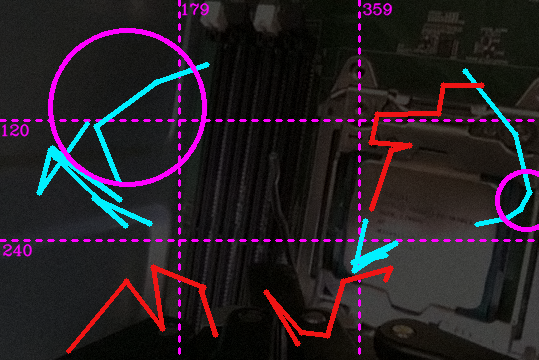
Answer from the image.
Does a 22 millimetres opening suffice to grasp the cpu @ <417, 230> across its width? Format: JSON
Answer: {"value": false}
